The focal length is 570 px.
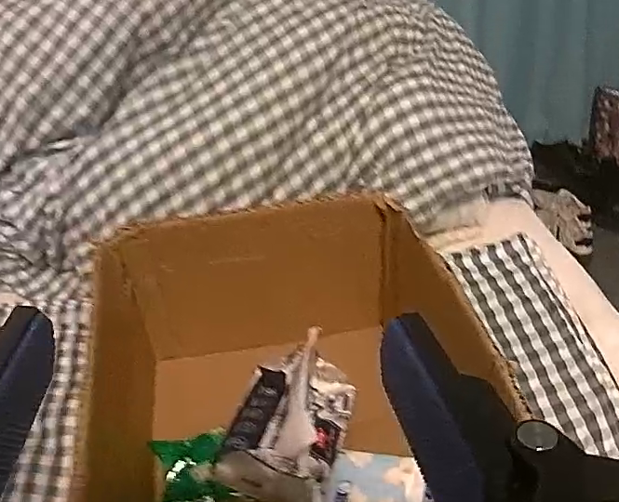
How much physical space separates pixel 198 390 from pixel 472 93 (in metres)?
0.46

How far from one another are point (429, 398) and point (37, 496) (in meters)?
0.41

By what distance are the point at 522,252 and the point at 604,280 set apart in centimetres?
102.3

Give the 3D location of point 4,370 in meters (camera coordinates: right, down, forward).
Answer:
(-0.053, 0.023, 0.091)

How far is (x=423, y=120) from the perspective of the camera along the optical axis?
0.56 meters

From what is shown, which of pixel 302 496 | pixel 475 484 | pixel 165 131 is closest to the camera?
pixel 475 484

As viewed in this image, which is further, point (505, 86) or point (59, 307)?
point (505, 86)

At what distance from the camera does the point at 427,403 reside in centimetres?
9.6

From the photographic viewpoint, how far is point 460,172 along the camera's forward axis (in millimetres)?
561

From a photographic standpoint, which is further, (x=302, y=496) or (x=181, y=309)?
(x=181, y=309)

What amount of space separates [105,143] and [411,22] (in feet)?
1.24

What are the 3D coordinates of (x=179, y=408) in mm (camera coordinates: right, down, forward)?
(-104, 133, 457)

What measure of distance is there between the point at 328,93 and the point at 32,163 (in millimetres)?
307

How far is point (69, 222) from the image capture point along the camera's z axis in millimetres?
534

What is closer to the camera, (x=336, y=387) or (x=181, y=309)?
(x=336, y=387)

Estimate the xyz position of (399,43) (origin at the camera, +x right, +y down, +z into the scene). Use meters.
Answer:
(0.106, -0.229, 0.612)

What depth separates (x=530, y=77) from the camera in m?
1.64

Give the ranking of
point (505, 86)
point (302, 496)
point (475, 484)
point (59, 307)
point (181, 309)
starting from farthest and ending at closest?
point (505, 86), point (59, 307), point (181, 309), point (302, 496), point (475, 484)

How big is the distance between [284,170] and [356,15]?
19.0 centimetres

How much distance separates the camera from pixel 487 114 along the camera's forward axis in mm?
644

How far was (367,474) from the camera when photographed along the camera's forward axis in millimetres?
376

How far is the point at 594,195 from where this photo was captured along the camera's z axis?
1.61m

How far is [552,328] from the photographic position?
1.592 feet
